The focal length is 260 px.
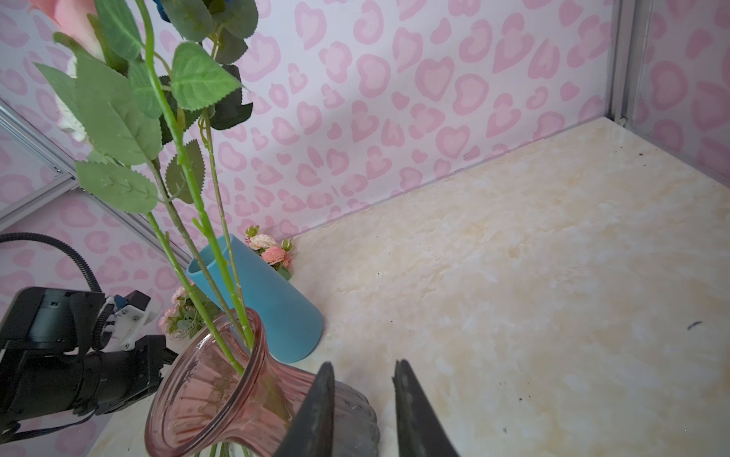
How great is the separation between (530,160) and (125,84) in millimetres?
584

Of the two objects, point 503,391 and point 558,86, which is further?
point 558,86

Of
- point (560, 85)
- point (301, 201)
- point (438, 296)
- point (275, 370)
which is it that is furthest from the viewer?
point (301, 201)

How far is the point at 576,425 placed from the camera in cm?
23.4

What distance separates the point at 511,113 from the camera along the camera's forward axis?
524 millimetres

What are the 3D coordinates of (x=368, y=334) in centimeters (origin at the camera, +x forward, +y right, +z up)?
(39.8, 0.9, -15.3)

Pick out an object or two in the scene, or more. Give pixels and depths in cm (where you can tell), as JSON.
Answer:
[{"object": "tall blue vase", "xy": [272, 309], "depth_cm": 36.5}, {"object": "ribbed pink glass vase", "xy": [205, 395]}]

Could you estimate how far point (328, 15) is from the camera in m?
0.455

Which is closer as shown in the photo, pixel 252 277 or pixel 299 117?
pixel 252 277

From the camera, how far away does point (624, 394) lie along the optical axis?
9.15 inches

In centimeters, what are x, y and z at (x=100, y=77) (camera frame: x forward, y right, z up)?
(17.4, -17.8, 9.7)

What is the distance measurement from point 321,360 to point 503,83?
0.576m

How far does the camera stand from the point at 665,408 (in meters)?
0.217

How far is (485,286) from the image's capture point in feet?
1.196

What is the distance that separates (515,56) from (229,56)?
493mm

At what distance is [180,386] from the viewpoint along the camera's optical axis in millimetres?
201

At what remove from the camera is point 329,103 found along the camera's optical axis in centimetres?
54.3

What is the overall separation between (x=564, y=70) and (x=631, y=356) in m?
0.464
